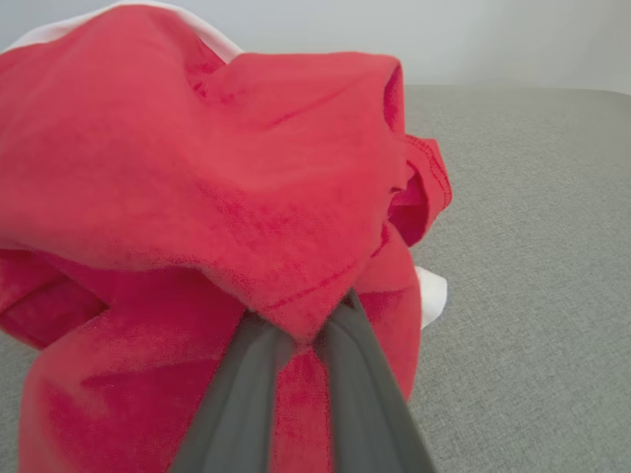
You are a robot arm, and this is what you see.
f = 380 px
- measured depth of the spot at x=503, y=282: 27.7 centimetres
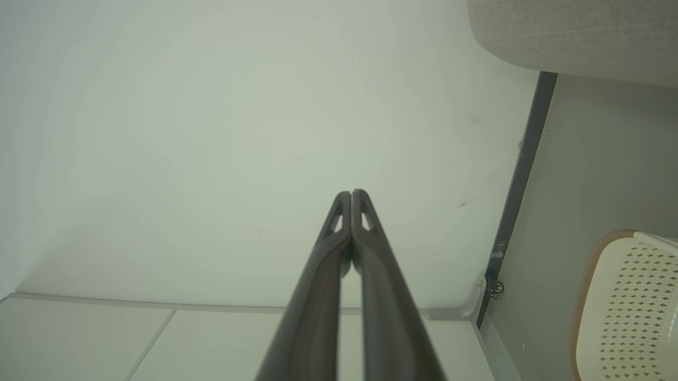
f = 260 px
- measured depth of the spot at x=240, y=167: 80.7 centimetres
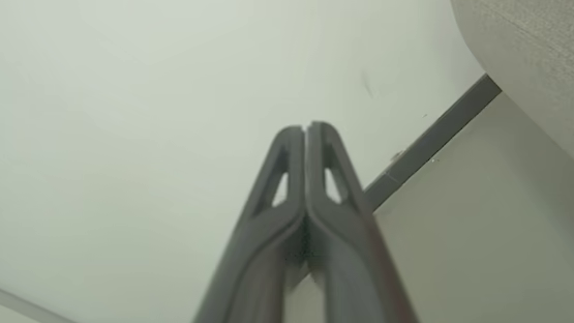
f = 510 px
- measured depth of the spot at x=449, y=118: 88.0 centimetres
